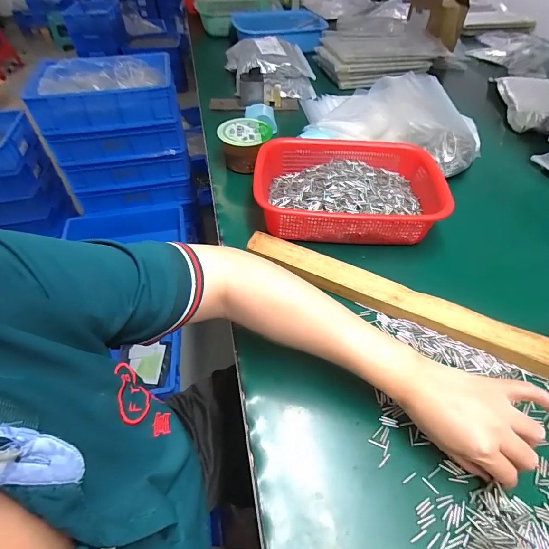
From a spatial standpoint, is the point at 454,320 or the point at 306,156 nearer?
the point at 454,320

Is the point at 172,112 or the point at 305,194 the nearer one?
the point at 305,194

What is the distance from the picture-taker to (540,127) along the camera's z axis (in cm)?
74.4

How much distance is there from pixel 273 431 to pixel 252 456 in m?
0.033

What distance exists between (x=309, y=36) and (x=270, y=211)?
2.818 feet

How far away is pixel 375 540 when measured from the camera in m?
0.292

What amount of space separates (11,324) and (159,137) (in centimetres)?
102.6

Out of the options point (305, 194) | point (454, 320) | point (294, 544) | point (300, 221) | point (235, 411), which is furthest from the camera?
point (235, 411)

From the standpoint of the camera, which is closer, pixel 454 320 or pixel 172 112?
pixel 454 320

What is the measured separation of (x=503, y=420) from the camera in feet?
0.925

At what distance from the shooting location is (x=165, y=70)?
43.55 inches

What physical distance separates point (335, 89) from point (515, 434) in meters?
0.884

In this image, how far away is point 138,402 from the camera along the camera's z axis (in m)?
0.255

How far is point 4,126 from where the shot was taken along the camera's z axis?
1300 millimetres

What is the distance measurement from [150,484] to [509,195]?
0.734m

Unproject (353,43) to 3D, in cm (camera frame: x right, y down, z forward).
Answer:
(21.5, -63.0, 93.0)

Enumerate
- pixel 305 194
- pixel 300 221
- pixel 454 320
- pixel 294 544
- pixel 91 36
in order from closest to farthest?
pixel 294 544 → pixel 454 320 → pixel 300 221 → pixel 305 194 → pixel 91 36

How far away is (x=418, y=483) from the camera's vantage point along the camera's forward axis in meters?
0.318

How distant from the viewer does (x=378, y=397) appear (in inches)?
14.51

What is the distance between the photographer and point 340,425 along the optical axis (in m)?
0.354

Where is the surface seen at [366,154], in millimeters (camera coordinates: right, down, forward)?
(164, -214, 606)

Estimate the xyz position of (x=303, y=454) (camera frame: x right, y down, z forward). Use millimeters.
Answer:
(29, 179, 338)

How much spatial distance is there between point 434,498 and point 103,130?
1168 mm
